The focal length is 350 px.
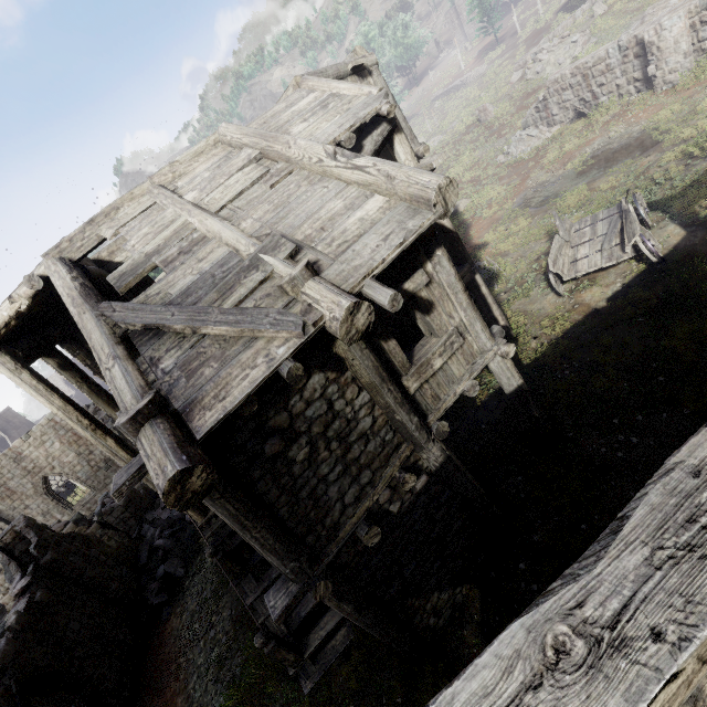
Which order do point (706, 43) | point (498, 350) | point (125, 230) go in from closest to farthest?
point (498, 350)
point (125, 230)
point (706, 43)

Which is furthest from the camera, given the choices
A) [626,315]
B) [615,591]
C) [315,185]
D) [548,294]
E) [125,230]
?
[548,294]

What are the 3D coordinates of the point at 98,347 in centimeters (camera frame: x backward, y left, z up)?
(-508, 366, 9)

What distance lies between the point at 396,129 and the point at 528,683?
29.3ft

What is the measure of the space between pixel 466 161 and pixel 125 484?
29.1 metres

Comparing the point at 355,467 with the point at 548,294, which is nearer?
the point at 355,467

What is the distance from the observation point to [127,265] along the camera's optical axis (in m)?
6.32

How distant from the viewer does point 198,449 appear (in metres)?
3.81

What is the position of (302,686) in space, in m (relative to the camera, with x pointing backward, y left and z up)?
(-7.63, 1.11, -7.19)

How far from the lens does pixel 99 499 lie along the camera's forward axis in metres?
17.9

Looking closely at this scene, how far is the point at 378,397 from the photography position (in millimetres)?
5379

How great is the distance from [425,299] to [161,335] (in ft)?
13.1

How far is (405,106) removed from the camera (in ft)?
257

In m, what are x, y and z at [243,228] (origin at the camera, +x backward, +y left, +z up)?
(-5.93, 1.84, 2.10)

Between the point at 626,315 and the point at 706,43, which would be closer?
the point at 626,315

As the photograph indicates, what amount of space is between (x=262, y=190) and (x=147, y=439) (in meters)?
4.80

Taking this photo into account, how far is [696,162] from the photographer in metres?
10.4

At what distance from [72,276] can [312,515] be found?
611cm

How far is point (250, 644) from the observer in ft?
29.5

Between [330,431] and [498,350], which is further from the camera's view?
[498,350]

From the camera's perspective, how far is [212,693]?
30.0 feet

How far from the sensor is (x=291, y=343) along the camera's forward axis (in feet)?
13.9

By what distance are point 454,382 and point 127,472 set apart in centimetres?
506
